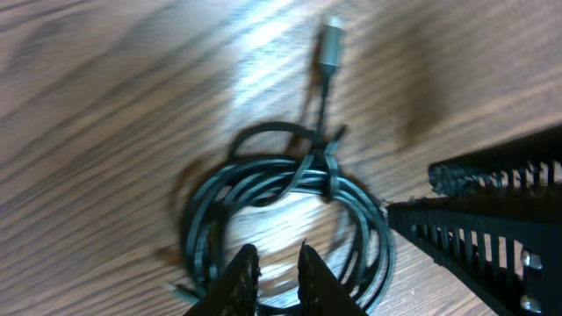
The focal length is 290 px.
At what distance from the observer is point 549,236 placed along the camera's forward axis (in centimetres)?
8.2

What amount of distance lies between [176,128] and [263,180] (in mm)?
54

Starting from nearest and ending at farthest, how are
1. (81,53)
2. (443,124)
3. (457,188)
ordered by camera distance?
(81,53), (457,188), (443,124)

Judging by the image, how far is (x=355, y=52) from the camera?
0.160 metres

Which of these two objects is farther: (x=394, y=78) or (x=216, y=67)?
(x=394, y=78)

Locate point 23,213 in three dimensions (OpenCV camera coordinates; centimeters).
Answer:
(-13.1, 2.8, 14.3)

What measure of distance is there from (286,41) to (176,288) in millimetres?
160

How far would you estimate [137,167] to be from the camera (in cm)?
15.0

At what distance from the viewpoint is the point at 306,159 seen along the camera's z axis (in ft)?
0.544

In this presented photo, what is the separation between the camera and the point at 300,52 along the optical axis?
0.153 m

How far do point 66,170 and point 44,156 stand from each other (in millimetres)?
11

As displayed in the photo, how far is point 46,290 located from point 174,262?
0.226ft

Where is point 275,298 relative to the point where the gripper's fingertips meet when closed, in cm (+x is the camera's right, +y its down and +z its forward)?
(-0.4, 6.3, 10.1)

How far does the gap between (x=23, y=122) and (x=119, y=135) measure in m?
0.041

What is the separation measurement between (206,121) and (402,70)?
0.388ft

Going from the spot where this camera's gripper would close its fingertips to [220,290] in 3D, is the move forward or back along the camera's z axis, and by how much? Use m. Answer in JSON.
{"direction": "back", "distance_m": 0.031}

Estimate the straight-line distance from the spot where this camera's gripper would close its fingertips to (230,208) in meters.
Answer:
0.072

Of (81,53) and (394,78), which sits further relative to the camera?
(394,78)

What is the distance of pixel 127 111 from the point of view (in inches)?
5.55

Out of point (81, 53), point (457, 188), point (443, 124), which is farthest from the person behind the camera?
point (443, 124)

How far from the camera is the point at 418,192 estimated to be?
0.199m

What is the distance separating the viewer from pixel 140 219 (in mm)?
158

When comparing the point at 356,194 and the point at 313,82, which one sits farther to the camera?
the point at 356,194

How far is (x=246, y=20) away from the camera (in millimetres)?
142

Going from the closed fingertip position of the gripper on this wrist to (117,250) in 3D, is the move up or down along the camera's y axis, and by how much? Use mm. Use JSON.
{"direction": "down", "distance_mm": 18}

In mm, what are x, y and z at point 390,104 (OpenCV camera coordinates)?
(66, -33, 175)

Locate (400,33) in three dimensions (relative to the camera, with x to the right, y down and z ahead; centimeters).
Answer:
(6.8, -7.2, 16.3)
